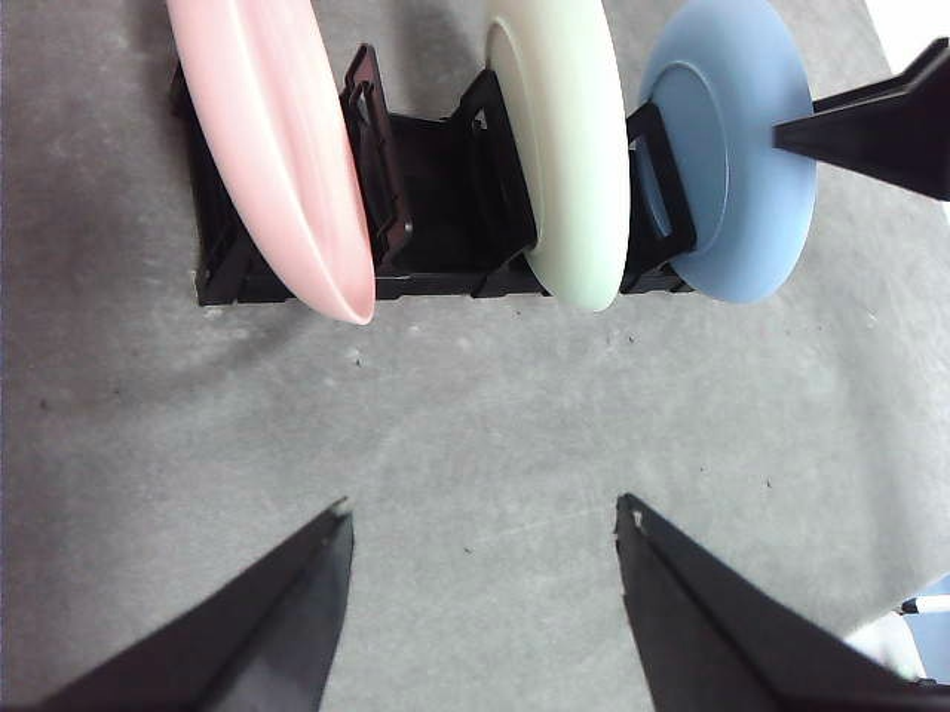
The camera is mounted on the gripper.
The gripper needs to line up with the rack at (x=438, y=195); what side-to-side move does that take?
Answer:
1.2 inches left
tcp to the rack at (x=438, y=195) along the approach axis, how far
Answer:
12.7 inches
